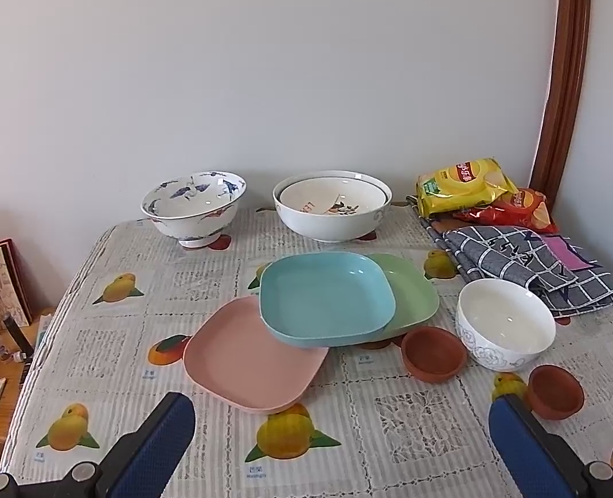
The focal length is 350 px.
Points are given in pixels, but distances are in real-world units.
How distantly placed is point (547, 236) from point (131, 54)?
0.825 metres

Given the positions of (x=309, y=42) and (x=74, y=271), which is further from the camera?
(x=74, y=271)

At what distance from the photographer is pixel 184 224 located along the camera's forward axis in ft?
1.658

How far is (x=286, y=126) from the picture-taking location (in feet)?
2.092

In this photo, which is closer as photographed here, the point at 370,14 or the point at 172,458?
the point at 172,458

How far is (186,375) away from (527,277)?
16.58 inches

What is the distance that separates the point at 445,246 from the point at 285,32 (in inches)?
18.47

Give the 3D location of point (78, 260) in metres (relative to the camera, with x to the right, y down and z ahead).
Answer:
(-0.534, 0.007, 0.700)

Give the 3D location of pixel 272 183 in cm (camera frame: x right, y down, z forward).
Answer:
(-6.8, -13.0, 68.9)

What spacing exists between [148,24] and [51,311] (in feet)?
2.265

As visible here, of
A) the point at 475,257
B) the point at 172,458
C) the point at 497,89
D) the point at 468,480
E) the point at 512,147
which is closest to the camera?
the point at 172,458

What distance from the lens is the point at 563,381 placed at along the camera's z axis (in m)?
0.291

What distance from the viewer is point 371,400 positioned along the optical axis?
325 mm

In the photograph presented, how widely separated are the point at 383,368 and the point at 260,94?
51.0cm

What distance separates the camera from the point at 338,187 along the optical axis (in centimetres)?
65.9

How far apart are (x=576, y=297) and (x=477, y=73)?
0.483 metres

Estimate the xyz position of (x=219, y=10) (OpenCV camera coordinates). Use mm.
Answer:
(-163, -427, 510)

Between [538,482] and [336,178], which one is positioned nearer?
[538,482]

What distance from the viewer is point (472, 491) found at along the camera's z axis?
0.751 feet

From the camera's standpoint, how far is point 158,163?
0.636 meters

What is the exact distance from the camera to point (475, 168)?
591mm

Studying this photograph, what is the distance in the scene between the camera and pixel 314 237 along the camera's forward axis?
1.801 ft

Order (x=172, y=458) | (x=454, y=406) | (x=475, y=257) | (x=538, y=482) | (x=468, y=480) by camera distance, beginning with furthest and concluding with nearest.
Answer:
(x=475, y=257) > (x=454, y=406) > (x=468, y=480) > (x=172, y=458) > (x=538, y=482)
